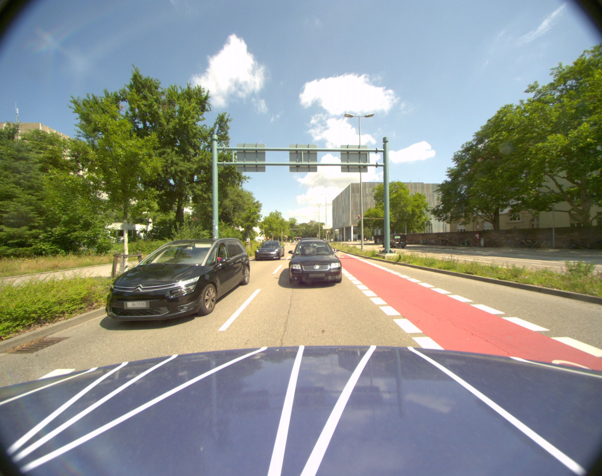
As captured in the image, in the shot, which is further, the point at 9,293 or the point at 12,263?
the point at 12,263

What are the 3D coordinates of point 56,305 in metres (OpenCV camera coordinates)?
(-4.80, 1.27, 4.13)

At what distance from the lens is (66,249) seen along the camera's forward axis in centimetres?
1327

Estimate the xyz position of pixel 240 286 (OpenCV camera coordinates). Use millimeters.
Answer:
(-1991, 1479, 6791)

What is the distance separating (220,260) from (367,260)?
34.0 feet

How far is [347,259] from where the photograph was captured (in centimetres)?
1539

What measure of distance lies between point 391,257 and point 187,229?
1840 centimetres

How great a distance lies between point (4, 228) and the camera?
11.3 meters

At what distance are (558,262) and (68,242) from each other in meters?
31.6

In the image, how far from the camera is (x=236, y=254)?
6738 millimetres

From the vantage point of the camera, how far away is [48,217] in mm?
12168

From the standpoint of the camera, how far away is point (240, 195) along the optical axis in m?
36.9

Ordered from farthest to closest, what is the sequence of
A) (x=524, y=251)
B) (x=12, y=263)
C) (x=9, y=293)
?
(x=524, y=251) → (x=12, y=263) → (x=9, y=293)

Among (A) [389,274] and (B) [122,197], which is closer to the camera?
(B) [122,197]

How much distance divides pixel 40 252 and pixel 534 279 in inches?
869

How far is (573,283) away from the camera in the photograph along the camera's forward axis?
5.21 meters

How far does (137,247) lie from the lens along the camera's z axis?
16.8 meters

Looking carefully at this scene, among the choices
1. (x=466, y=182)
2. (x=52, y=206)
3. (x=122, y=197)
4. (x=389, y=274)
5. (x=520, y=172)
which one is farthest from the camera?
(x=466, y=182)

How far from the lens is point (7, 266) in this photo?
9.34m

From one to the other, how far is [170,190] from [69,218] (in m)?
10.6

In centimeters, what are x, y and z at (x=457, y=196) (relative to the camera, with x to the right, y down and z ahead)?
(1990, -560, 2701)

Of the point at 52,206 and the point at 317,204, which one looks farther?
the point at 317,204

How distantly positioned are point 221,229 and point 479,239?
118 ft
